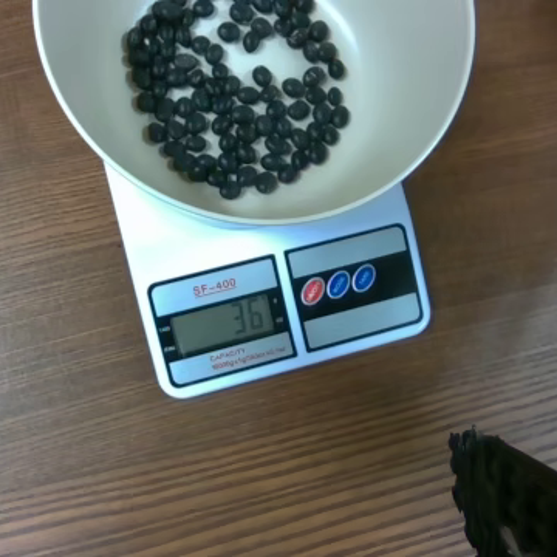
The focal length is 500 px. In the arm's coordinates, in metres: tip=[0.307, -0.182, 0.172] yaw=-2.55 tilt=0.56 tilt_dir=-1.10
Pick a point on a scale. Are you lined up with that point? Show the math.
Scale: pixel (268, 299)
Where the gripper would land: (206, 377)
Gap right in the image ~ 0.032 m
Gap up in the image ~ 0.040 m
Image right, in the arm's axes = (cos(yaw), sin(yaw)) = (cos(-2.55), sin(-2.55)) = (-0.830, -0.558)
Image up, in the arm's axes = (-sin(yaw), cos(yaw)) = (0.558, -0.830)
Move = gap right * image right + gap up * image up = 0.032 * (-0.830, -0.558) + 0.040 * (0.558, -0.830) = (-0.004, -0.051) m
Target = tip + move = (0.307, -0.182) + (-0.004, -0.051) = (0.303, -0.233) m
Distance to move = sqrt((-0.004)**2 + (-0.051)**2) = 0.051 m
Lined up (within 0.02 m)? 0.051 >= 0.02, so no
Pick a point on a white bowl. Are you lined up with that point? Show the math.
White bowl: pixel (406, 39)
Where the gripper would land: (206, 377)
Gap right in the image ~ 0.086 m
Gap up in the image ~ 0.155 m
Image right, in the arm's axes = (cos(yaw), sin(yaw)) = (cos(-2.55), sin(-2.55)) = (-0.830, -0.558)
Image up, in the arm's axes = (-sin(yaw), cos(yaw)) = (0.558, -0.830)
Move = gap right * image right + gap up * image up = 0.086 * (-0.830, -0.558) + 0.155 * (0.558, -0.830) = (0.015, -0.177) m
Target = tip + move = (0.307, -0.182) + (0.015, -0.177) = (0.322, -0.359) m
Distance to move = sqrt(0.015**2 + (-0.177)**2) = 0.178 m
Lined up (within 0.02 m)? 0.178 >= 0.02, so no
